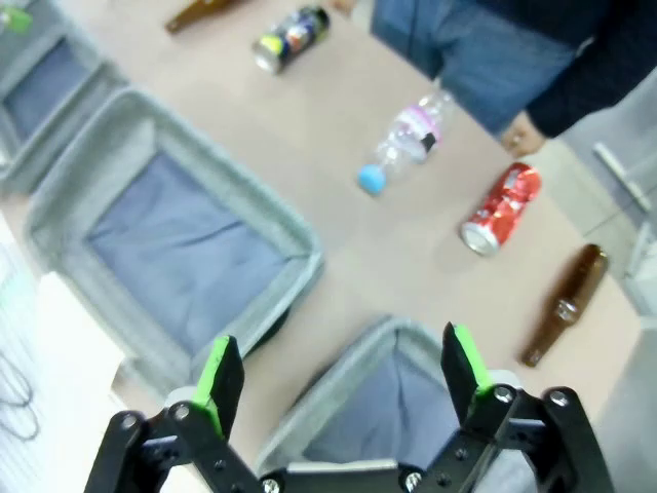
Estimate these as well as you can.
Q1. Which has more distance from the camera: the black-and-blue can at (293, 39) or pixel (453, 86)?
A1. That would be pixel (453, 86).

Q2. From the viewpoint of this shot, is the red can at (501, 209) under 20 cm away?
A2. no

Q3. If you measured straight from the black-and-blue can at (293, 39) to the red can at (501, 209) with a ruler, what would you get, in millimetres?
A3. They're about 336 mm apart.

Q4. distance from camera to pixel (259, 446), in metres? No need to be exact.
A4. About 0.38 m.

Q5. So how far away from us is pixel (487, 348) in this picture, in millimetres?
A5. Pixel (487, 348) sits about 421 mm away.

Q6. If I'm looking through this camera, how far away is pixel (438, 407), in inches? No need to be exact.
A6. 16 in from the camera.

